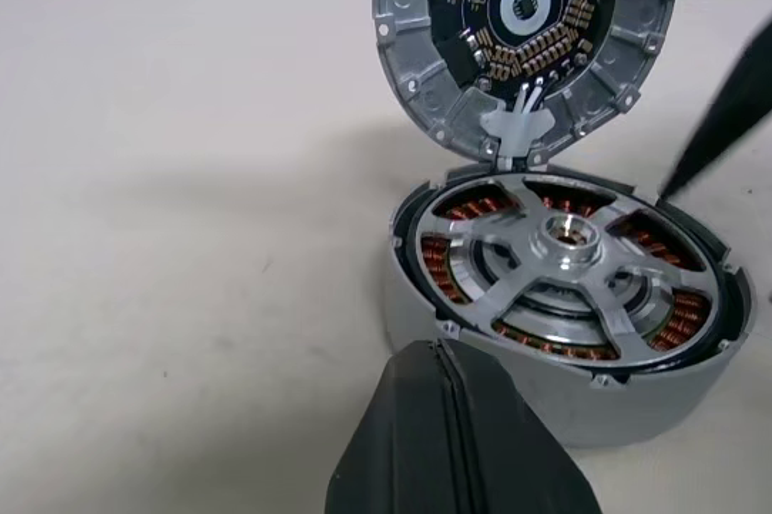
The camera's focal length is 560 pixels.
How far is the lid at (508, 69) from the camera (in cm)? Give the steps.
Actual size ≈ 7.6 cm
Endpoints: (385, 69), (650, 69)
Size in the image = 650 − 385 = 265 px
Distance = focal length × actual size ÷ size in the image = 560 × 7.6 ÷ 265 = 16.1 cm
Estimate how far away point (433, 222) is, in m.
0.149
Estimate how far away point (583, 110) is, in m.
0.168
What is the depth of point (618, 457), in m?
0.133
